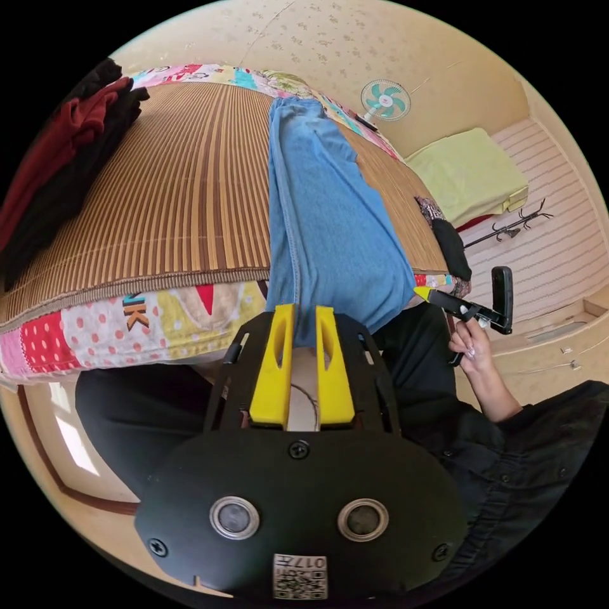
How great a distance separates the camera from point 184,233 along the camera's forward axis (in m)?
0.179

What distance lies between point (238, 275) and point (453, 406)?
54.3 cm

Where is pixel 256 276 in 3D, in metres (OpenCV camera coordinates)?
(-0.063, -0.043, 0.222)

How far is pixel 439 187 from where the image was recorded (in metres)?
1.217

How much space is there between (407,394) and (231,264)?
1.694 ft

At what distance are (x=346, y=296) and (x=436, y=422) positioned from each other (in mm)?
360

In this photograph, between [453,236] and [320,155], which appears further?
[453,236]

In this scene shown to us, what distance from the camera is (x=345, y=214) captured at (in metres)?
0.299

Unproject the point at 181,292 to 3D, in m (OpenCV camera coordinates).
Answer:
(-0.141, -0.020, 0.175)

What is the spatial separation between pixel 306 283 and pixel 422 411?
0.417m

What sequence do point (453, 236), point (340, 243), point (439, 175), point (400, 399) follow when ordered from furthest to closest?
point (439, 175), point (453, 236), point (400, 399), point (340, 243)

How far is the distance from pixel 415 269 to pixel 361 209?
10.31 inches

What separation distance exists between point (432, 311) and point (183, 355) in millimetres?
673

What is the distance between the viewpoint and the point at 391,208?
463 mm

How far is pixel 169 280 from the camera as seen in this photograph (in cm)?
16.5

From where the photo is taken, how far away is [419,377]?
440 mm

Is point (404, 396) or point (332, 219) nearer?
point (332, 219)

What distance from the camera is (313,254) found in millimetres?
242

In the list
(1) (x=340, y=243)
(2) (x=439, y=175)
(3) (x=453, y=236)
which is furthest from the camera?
(2) (x=439, y=175)

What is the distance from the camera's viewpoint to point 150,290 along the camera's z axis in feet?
0.502

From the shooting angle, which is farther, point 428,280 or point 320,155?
point 428,280

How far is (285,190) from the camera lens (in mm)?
238

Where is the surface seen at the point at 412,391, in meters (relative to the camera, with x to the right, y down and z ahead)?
(0.295, 0.227, 0.422)
